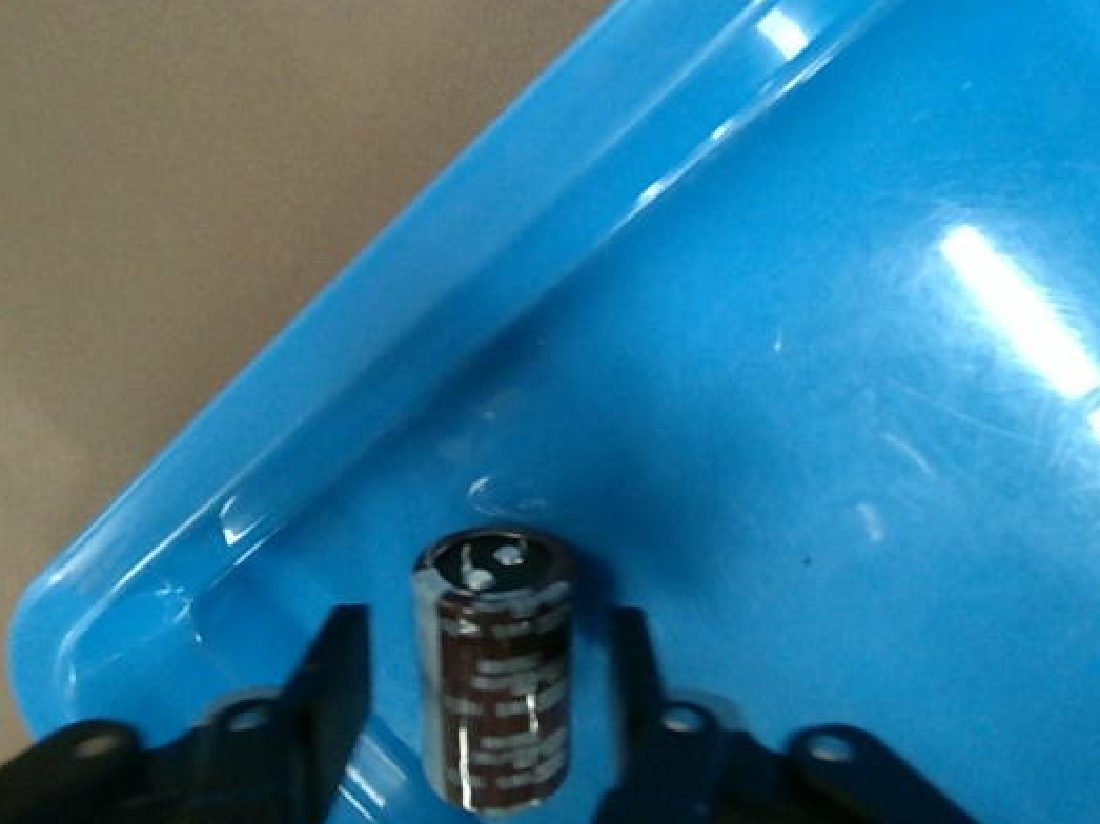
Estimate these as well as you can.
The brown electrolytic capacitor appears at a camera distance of 6 inches.
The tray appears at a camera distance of 5 inches.
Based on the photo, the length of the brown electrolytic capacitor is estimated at 2 inches.
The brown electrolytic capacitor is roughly 1 inch across.
